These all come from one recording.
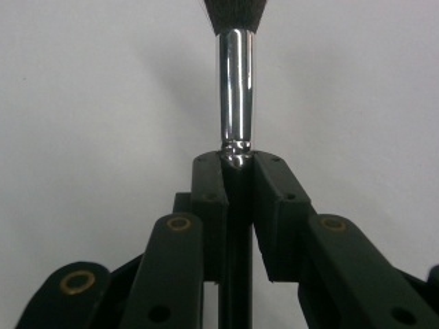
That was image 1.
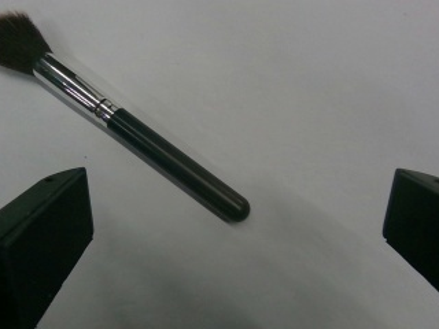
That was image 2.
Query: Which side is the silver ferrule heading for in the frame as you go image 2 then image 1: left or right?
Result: right
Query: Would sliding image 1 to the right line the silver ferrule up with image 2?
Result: no
